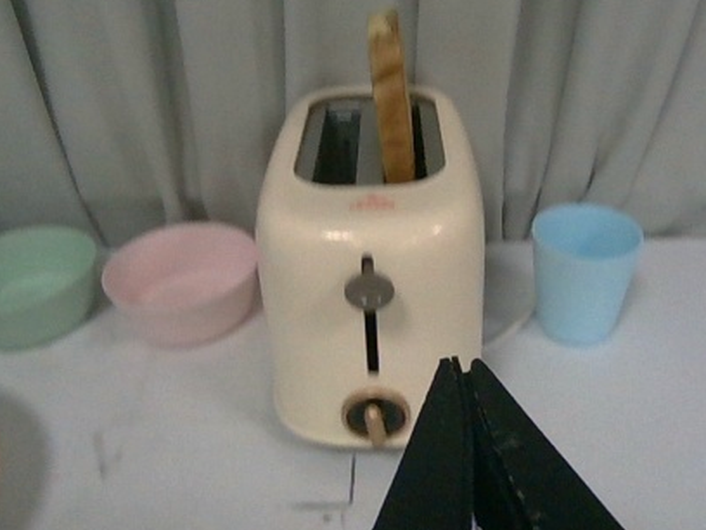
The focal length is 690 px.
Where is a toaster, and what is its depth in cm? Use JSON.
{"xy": [371, 265], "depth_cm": 34.8}
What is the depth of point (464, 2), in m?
0.472
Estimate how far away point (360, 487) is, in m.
0.399
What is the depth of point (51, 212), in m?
0.583
